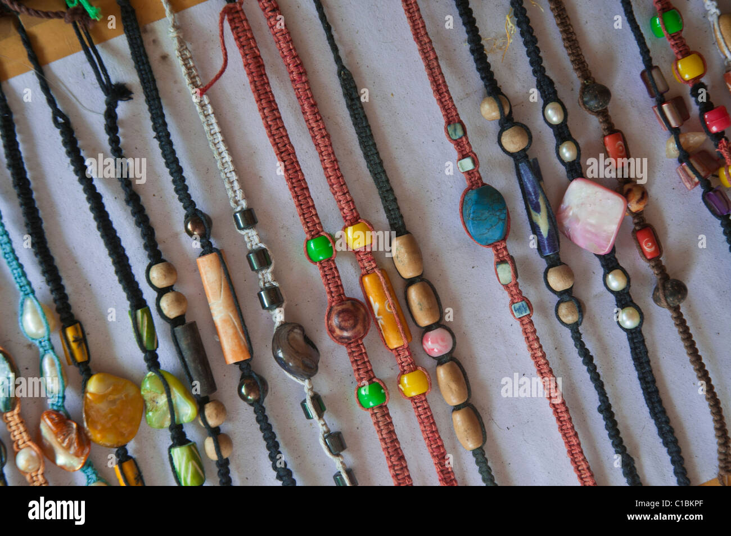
(1) how long the speckled tan bead at 452,383 in real life
Use mm.
Solution: 13
(2) Does the speckled tan bead at 452,383 stretch wider than 20 millimetres? Write 1 for yes and 0 for no.
Solution: 0
(3) How far away from the viewer does the speckled tan bead at 452,383 sit? Use mm.
Solution: 191
(4) Estimate the turquoise oval stone's real width, not how big it looks in the image. Use mm.
Solution: 13
(5) How far is the yellow cylindrical bead at 384,309 to the speckled tan bead at 452,383? Use mm.
Solution: 30
(6) The turquoise oval stone at 484,215 and the square pink bead at 591,215: distance? Use mm.
Solution: 31
(7) What gripper opening do I need for the square pink bead at 591,215? Use mm.
Solution: 21
